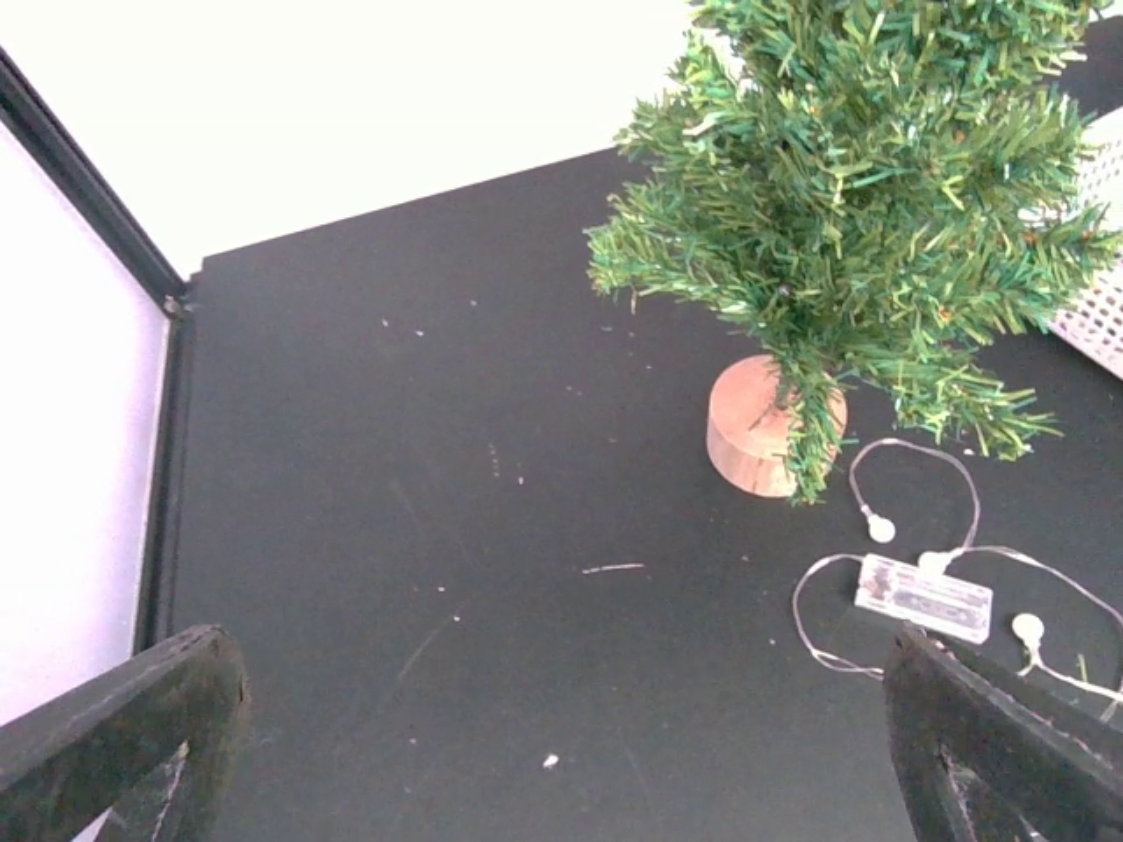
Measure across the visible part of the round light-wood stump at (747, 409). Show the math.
True size: about 9.6 cm
Edges: (745, 361), (752, 492)
Size in the image = sqrt((752 - 745)^2 + (492 - 361)^2) = 131 px
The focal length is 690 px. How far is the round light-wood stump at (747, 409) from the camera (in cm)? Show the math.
Distance from the camera = focal length * true size / size in the image = 690 * 9.6 / 131 = 50.6 cm
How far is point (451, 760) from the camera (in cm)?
42.5
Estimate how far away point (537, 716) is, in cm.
43.4
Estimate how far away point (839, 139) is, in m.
0.259
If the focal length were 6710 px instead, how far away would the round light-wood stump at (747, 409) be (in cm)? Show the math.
Distance from the camera = focal length * true size / size in the image = 6710 * 9.6 / 131 = 491.7 cm
